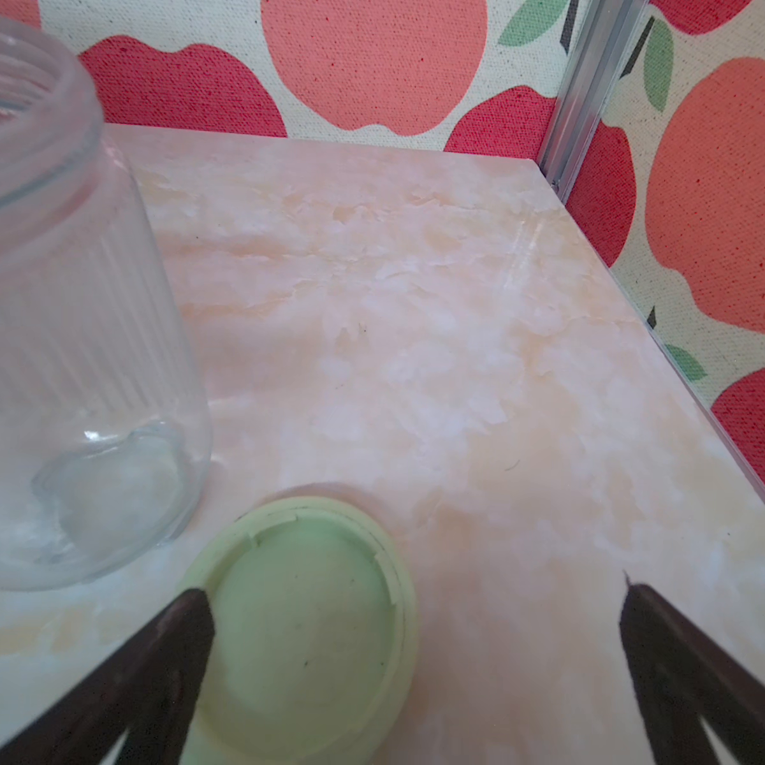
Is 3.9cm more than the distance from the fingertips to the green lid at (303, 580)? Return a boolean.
False
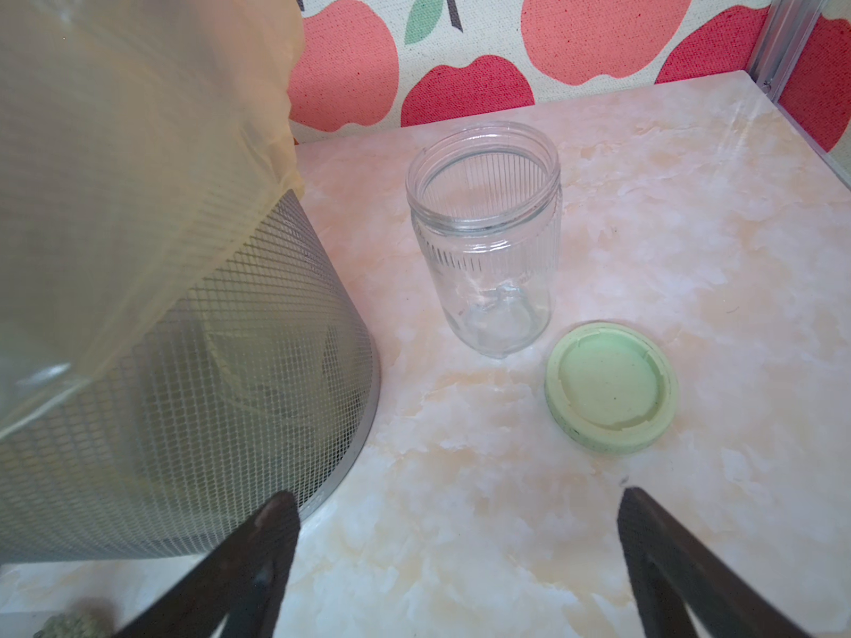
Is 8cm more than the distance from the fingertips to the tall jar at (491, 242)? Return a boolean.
False
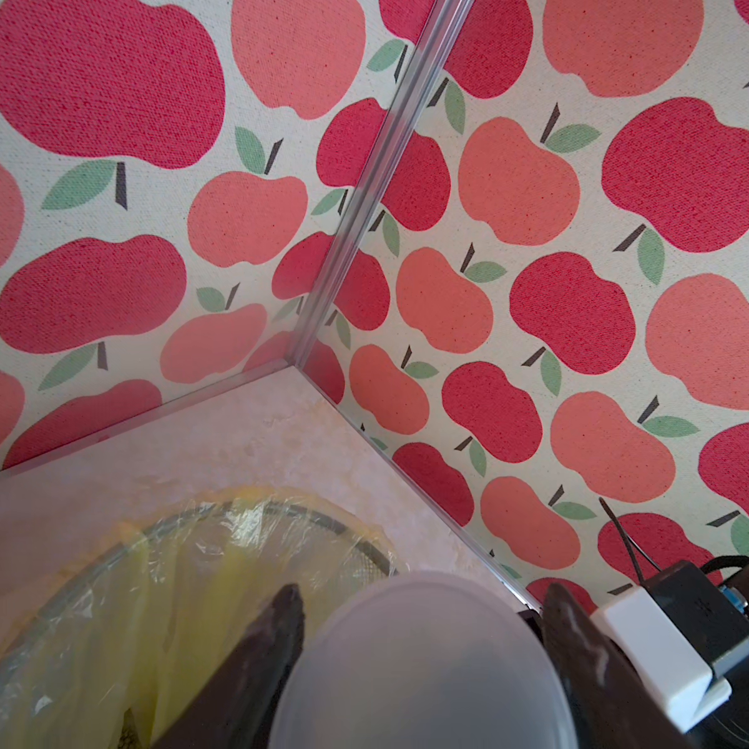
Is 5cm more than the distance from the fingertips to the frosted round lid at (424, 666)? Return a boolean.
True
